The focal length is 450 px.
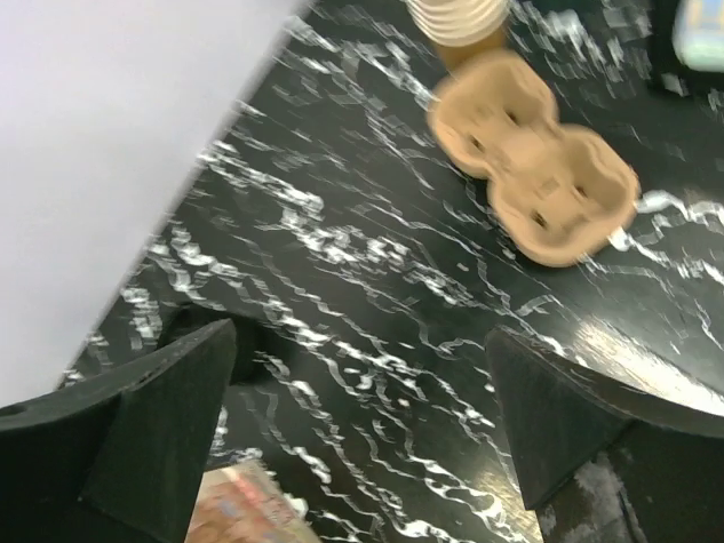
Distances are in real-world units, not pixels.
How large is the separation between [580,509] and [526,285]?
0.38m

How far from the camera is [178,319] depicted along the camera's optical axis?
506 millimetres

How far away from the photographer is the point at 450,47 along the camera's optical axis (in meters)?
0.44

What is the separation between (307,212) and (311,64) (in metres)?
0.22

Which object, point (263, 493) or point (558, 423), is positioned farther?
point (263, 493)

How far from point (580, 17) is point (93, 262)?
0.68m

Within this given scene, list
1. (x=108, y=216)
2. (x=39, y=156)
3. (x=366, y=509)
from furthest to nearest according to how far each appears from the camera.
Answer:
(x=108, y=216), (x=39, y=156), (x=366, y=509)

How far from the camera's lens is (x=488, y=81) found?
1.469 feet

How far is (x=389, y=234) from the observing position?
0.52 metres

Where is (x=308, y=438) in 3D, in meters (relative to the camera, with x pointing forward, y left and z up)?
(0.500, 0.061, -0.188)

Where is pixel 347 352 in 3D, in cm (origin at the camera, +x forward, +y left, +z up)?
(50.4, 1.7, -9.2)

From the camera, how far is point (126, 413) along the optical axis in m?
0.08

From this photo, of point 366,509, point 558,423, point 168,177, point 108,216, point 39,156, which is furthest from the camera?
point 168,177

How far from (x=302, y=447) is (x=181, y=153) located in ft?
1.40

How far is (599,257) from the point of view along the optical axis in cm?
42.5

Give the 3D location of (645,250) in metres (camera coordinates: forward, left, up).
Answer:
(0.411, -0.265, 0.019)

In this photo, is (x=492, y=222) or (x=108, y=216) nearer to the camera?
(x=492, y=222)

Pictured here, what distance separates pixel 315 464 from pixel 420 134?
397mm

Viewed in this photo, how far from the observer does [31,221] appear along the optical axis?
1.707ft

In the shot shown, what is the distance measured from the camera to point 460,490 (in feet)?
1.40

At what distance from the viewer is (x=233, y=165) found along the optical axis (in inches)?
24.87

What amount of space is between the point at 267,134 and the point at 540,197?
378 millimetres

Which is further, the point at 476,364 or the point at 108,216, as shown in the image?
the point at 108,216
